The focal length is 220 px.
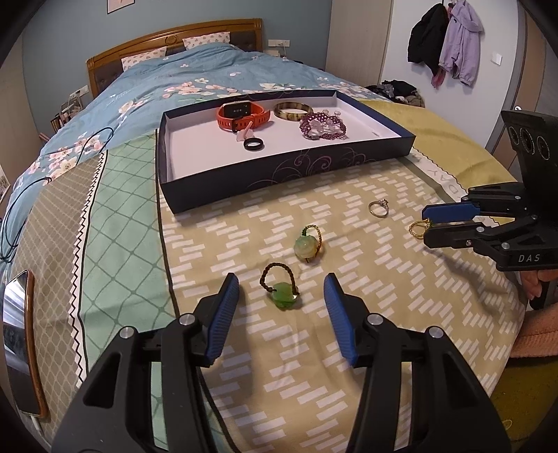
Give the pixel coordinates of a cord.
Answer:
[308,243]

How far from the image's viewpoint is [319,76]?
939mm

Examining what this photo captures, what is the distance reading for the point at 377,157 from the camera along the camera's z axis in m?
0.225

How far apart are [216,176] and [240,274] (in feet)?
0.246

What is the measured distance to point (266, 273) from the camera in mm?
134

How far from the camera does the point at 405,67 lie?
125.7 cm

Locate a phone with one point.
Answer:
(19, 352)

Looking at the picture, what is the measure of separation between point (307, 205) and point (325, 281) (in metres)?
0.077

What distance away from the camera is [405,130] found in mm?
240

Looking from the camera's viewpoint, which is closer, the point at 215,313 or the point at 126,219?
the point at 215,313

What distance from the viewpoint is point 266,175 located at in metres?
0.177

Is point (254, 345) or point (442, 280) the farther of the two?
point (442, 280)

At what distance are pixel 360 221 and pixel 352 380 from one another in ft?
0.394

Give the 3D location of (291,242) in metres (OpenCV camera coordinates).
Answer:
(0.007, 0.012, 0.151)

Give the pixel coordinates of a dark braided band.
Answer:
(281, 288)

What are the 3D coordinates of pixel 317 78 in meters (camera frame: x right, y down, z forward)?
(0.186, -0.758, 0.915)

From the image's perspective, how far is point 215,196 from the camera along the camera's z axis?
169 mm

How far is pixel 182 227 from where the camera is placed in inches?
6.07

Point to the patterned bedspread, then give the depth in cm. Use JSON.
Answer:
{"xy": [349, 244], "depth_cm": 15.2}

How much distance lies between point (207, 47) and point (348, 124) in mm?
1835

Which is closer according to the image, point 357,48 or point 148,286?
point 148,286
